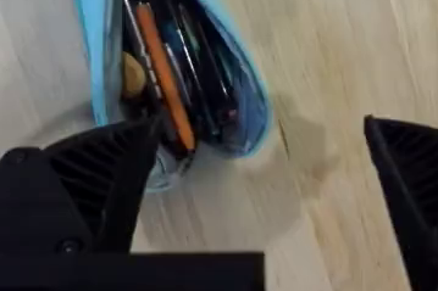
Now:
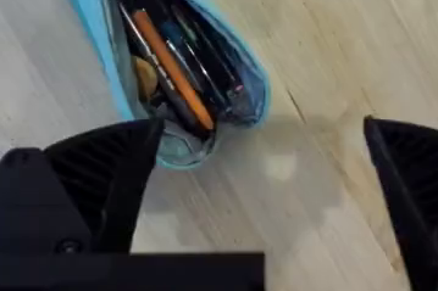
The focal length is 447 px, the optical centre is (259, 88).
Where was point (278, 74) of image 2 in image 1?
[274, 103]
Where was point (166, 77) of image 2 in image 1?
[155, 83]
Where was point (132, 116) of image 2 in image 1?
[109, 121]
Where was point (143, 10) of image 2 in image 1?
[148, 4]
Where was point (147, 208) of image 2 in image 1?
hidden
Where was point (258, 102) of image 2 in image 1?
[250, 134]
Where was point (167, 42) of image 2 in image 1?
[166, 44]
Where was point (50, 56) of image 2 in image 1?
[32, 27]
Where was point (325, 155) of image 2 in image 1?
[302, 198]
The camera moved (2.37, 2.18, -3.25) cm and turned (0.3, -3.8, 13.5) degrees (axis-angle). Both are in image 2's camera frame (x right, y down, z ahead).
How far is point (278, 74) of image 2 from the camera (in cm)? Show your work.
In image 1: (274, 103)
Lens distortion: small
Without the rotation = (274, 103) rotated by (-0.3, 3.8, -13.5) degrees = (307, 98)
Disparity in x = 307 - 278 = 29 px
Pixels from centre = 307 - 259 = 48 px
Depth = (focal length * move right - pixels from centre * move ahead) / disparity = (447 * 2.37 - 48 * (-3.25)) / 29 = (1059.39 - (-156)) / 29 = 1215.39 / 29 = 41.9 cm
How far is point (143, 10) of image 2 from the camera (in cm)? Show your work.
In image 1: (148, 4)
Lens distortion: small
Without the rotation = (148, 4) rotated by (-0.3, 3.8, -13.5) degrees = (163, 32)
Disparity in y = 32 - 10 = 22 px
Pixels from centre = 32 - 88 = -56 px
Depth = (focal length * move down - pixels from centre * move ahead) / disparity = (447 * 2.18 - (-56) * (-3.25)) / 22 = (974.46 - 182) / 22 = 792.46 / 22 = 36.0 cm
